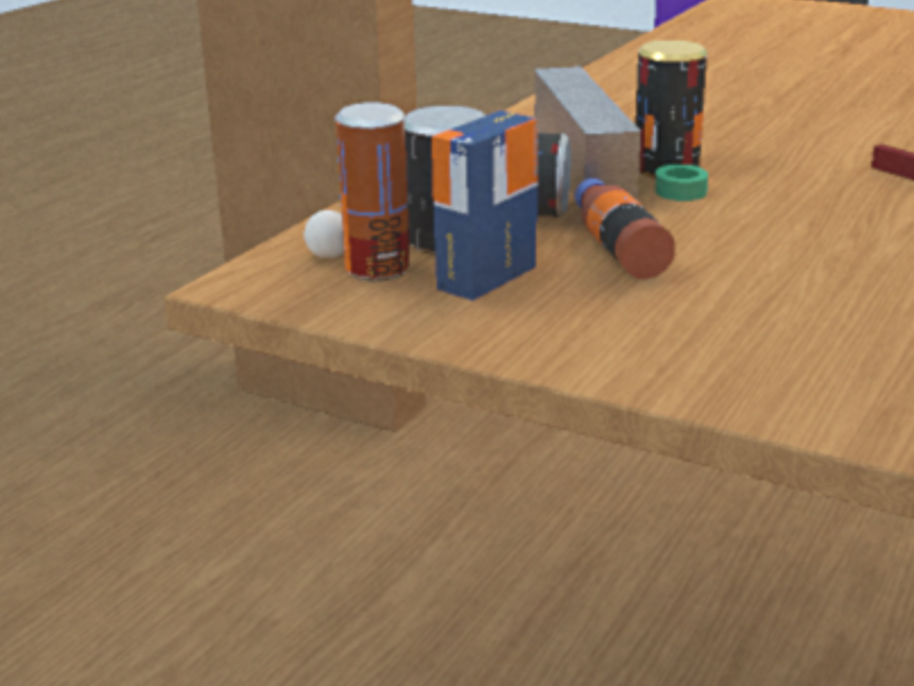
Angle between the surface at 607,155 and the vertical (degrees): 0 degrees
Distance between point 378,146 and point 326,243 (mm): 112 millimetres
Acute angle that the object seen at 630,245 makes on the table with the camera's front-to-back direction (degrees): 13 degrees
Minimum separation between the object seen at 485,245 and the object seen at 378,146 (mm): 37 millimetres
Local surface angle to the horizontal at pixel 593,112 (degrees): 0 degrees
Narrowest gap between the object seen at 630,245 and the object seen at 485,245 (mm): 56 millimetres
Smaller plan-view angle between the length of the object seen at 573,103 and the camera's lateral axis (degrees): 81 degrees
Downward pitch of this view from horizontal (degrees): 26 degrees
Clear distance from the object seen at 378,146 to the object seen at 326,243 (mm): 6 millimetres
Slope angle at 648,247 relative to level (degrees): 90 degrees
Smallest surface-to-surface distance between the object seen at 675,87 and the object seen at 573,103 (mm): 26 millimetres
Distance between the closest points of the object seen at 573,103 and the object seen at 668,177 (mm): 29 millimetres
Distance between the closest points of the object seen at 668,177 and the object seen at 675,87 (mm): 8 millimetres
